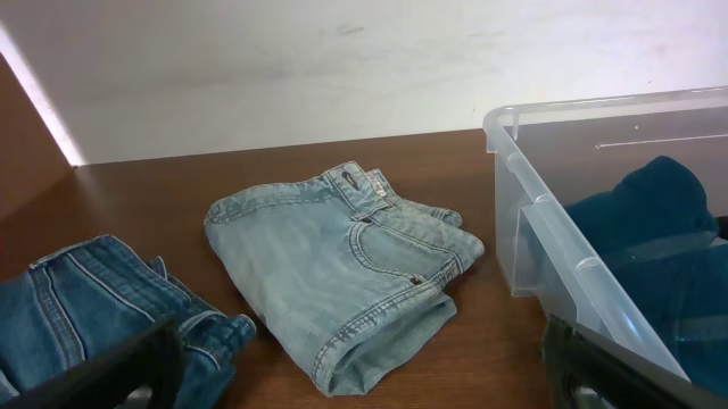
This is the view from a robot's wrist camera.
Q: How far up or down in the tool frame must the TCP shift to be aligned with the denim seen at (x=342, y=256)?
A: Go 4.5 inches down.
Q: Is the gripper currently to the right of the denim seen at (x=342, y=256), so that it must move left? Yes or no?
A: yes
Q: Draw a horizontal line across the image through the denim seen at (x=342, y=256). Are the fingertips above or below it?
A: The fingertips appear below the denim seen at (x=342, y=256) in the image.
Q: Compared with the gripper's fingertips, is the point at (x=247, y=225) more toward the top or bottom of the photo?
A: The point at (x=247, y=225) is closer to the top edge than the gripper's fingertips.
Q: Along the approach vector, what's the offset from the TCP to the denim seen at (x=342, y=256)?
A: Something like 8.2 inches.
